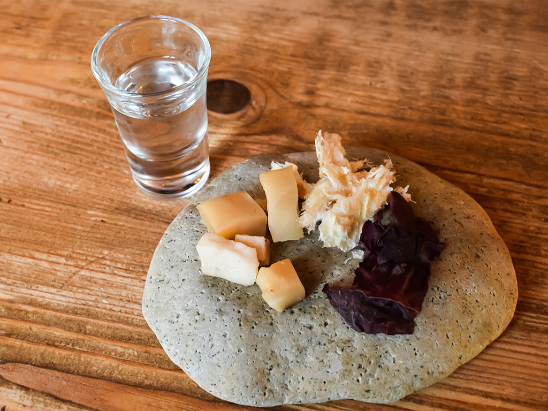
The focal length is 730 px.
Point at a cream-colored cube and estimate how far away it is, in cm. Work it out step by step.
Location: (281, 204)
Opposite edges: (276, 169), (287, 240)
Apparent size = sqrt((287 - 276)^2 + (240 - 169)^2) = 72 px
True size ≈ 2.9 cm
Depth = focal length * true size / apparent size = 730 * 2.9 / 72 = 29.4 cm
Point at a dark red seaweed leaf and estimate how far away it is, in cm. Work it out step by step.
Location: (389, 272)
Opposite edges: (367, 332), (412, 207)
Apparent size = sqrt((412 - 367)^2 + (332 - 207)^2) = 133 px
True size ≈ 5.2 cm
Depth = focal length * true size / apparent size = 730 * 5.2 / 133 = 28.5 cm
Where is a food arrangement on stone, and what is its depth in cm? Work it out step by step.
Location: (328, 280)
Opposite edges: (145, 291), (512, 266)
Apparent size = sqrt((512 - 145)^2 + (291 - 266)^2) = 368 px
True size ≈ 14.5 cm
Depth = focal length * true size / apparent size = 730 * 14.5 / 368 = 28.8 cm
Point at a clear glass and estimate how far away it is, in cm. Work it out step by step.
Location: (159, 101)
Opposite edges: (142, 17), (177, 197)
Apparent size = sqrt((177 - 142)^2 + (197 - 17)^2) = 183 px
True size ≈ 8.0 cm
Depth = focal length * true size / apparent size = 730 * 8.0 / 183 = 31.9 cm
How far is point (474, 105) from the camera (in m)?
0.38
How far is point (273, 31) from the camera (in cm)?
41.7
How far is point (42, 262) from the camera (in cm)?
31.6
